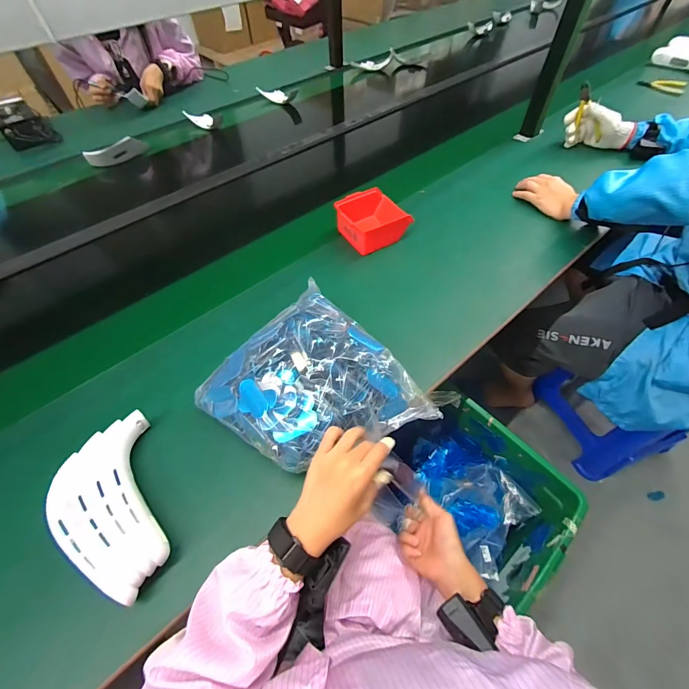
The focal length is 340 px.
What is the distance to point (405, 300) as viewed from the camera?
29.47 inches

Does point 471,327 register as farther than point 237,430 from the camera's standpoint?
Yes

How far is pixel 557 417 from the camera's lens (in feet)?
3.784

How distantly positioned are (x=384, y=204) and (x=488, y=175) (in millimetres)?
340

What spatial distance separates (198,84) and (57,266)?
0.888m

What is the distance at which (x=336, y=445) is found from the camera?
0.394 m

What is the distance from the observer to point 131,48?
3.773 feet

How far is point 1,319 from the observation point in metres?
1.190

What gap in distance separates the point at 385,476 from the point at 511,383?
816 mm

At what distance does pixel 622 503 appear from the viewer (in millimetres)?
1106

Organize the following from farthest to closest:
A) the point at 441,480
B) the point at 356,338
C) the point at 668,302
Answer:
the point at 668,302, the point at 441,480, the point at 356,338

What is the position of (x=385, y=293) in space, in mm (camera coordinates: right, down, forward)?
(90, -113, 744)

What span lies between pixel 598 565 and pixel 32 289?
2.191 metres

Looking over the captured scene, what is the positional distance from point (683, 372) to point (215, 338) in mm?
976

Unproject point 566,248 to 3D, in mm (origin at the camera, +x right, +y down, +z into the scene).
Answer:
(458, -198, 693)

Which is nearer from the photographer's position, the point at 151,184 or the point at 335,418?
the point at 335,418

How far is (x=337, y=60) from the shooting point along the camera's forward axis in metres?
1.325

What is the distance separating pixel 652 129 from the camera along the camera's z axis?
85.2cm

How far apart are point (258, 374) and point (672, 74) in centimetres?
183.0

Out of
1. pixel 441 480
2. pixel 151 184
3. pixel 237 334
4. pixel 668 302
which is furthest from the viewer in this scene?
pixel 151 184

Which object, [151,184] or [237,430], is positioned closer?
[237,430]

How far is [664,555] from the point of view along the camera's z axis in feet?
3.381

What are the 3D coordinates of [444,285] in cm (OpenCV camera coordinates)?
(21.8, -13.0, 73.4)
